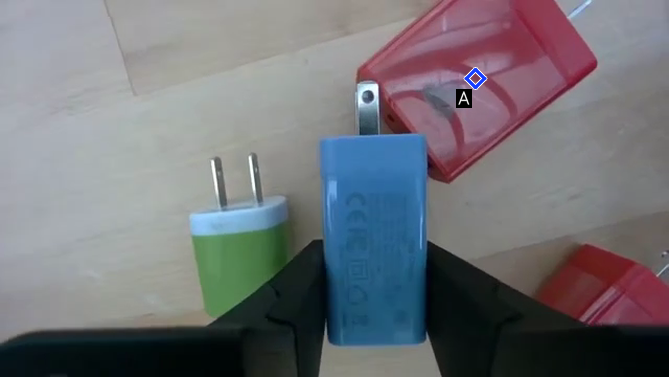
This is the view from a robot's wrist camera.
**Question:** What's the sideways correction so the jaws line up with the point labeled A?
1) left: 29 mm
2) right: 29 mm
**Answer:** 2) right: 29 mm

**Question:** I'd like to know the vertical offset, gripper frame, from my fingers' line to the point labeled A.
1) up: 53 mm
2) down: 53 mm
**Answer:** 1) up: 53 mm

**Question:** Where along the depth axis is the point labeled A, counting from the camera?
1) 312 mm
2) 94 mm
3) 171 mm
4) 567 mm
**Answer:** 2) 94 mm

